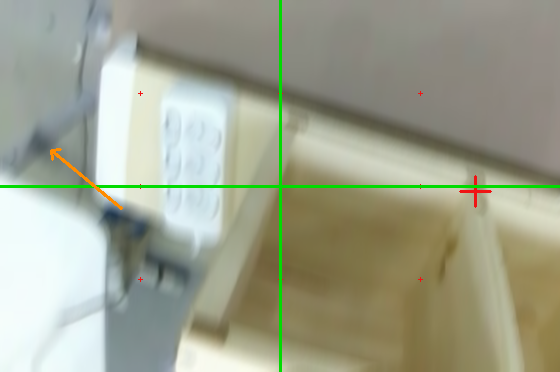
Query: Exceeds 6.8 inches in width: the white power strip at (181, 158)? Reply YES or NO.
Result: NO
